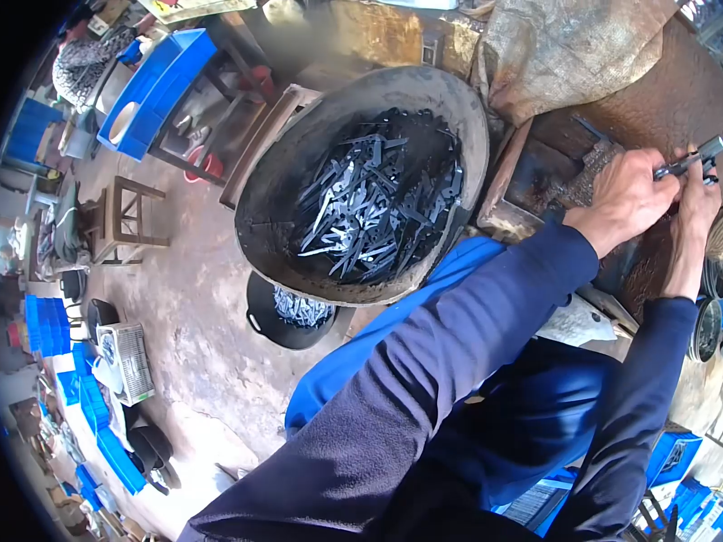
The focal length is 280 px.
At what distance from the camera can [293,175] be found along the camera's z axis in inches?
20.49

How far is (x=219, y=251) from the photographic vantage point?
137.7 centimetres

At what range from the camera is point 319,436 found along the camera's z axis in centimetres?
16.1

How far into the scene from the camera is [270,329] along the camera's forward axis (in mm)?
1133

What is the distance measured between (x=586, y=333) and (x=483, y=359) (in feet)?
1.462

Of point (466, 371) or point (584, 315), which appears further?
point (584, 315)

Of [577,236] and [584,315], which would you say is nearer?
[577,236]

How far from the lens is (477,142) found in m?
0.401

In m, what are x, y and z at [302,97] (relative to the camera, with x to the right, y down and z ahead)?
(-0.184, -0.482, 0.654)

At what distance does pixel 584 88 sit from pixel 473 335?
0.350 meters

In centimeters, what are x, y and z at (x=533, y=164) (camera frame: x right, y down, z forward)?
(33.9, -22.2, 45.2)

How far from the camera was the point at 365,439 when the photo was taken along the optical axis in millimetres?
156

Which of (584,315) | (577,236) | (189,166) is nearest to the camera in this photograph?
(577,236)

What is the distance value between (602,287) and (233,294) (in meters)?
1.548

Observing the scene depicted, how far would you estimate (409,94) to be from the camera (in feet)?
1.463

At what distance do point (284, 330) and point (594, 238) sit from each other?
1165 mm

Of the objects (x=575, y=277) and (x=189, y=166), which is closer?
(x=575, y=277)

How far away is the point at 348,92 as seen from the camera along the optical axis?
42.6 cm

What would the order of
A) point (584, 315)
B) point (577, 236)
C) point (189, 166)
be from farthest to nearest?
point (189, 166), point (584, 315), point (577, 236)

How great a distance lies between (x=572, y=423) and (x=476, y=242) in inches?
10.98

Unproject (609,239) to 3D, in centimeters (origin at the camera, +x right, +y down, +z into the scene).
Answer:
(20.6, -3.0, 16.3)

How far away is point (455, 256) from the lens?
0.308 metres

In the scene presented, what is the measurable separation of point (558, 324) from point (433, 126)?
47.9cm
